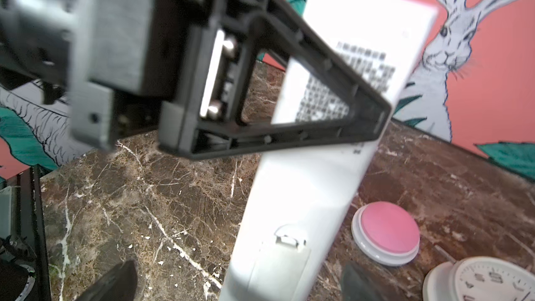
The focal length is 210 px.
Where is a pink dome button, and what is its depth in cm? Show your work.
Location: (385, 232)
Opposite edges: (365, 254), (407, 212)
Size in pixels = √((407 − 365)² + (254 − 212)²) = 59 px
Physical size ≈ 8.4 cm
Depth = focal length × physical size ÷ size in pixels = 210 × 8.4 ÷ 59 = 29.9 cm
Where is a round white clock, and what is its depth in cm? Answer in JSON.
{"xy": [488, 296], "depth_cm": 23.3}
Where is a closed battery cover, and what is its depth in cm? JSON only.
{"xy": [277, 272], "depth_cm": 11.3}
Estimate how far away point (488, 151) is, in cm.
40.3
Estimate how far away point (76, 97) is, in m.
0.060
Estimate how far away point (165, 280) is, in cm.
33.2
